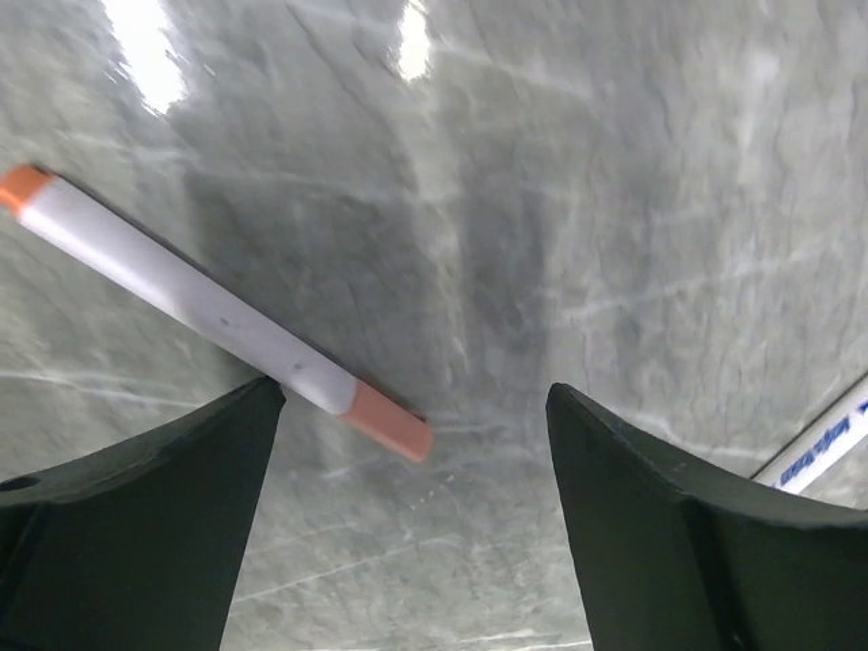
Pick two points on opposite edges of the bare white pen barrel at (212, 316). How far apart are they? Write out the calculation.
Physical span ≈ 1.3 cm
Edges: (202, 334), (228, 291)
Apparent span = √((228 − 202)² + (334 − 291)²) = 50 px
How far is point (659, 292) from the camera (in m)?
0.157
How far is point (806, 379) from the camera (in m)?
0.186
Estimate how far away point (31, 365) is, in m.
0.138
